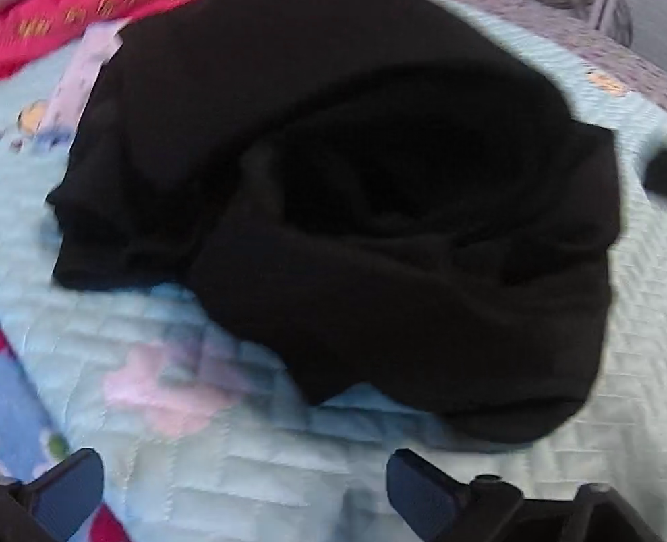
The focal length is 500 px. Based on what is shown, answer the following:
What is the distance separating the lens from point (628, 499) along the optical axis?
170 millimetres

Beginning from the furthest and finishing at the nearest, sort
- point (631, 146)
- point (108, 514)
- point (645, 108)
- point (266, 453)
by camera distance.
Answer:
point (645, 108) → point (631, 146) → point (266, 453) → point (108, 514)

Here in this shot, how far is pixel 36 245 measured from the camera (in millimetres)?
212

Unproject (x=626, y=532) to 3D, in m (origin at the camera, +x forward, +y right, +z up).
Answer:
(0.073, 0.058, -0.045)

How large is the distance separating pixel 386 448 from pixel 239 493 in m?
0.054

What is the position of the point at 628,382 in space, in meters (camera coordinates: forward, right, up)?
(0.218, 0.152, -0.049)

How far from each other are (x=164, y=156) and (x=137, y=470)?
0.369 feet

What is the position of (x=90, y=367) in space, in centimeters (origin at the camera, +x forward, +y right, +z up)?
(16.8, -9.0, -3.5)

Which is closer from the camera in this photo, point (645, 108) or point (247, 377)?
point (247, 377)

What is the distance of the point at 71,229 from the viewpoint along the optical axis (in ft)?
0.633

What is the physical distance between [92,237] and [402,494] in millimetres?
158

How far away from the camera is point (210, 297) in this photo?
164 mm

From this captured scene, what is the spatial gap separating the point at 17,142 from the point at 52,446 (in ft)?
0.721

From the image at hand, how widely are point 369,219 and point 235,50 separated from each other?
0.280 ft

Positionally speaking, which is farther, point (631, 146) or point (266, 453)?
point (631, 146)

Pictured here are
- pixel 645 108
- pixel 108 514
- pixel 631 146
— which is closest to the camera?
pixel 108 514

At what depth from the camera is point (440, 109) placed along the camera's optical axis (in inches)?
6.51

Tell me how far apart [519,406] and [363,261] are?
0.259 ft

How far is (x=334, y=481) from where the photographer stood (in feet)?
0.514

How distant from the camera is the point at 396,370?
152 mm

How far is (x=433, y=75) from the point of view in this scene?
0.158 m

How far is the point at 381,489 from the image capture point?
158 millimetres

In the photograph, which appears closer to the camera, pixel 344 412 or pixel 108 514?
pixel 108 514
